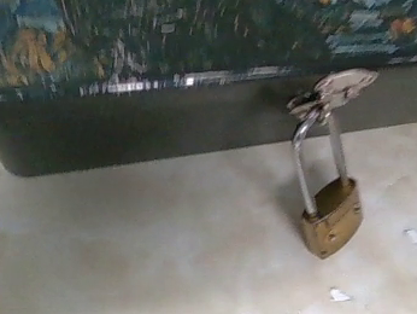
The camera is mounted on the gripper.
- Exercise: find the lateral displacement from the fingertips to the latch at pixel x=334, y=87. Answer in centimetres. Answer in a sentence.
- It comes to 3.6 centimetres to the right.
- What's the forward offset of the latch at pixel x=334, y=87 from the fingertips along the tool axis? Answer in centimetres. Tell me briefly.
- About 8.1 centimetres.
